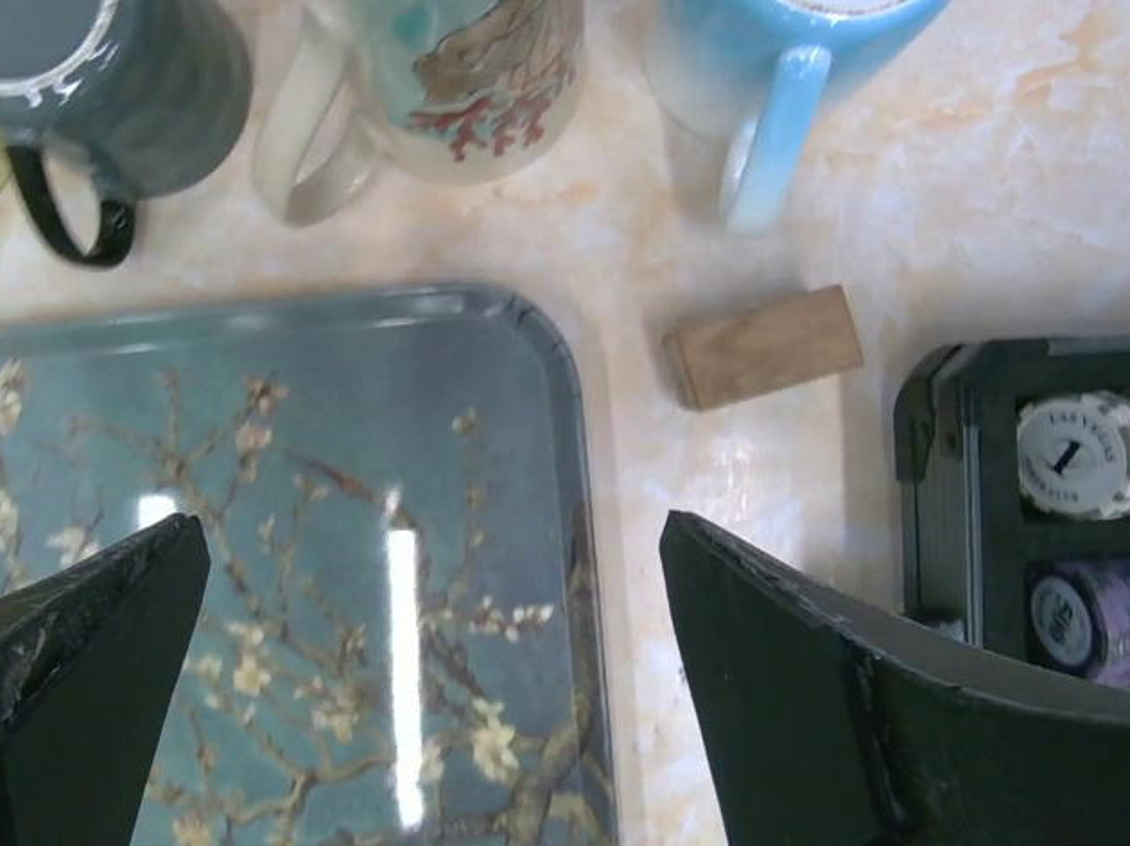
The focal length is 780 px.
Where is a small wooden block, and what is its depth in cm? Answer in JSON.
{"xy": [750, 353], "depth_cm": 27.3}
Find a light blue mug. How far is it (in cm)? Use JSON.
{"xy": [761, 49], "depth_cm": 22.6}
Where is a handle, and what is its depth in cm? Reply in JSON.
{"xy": [772, 137], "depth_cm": 23.5}
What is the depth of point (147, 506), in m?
0.32
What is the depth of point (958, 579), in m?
0.25
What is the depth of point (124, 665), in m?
0.11
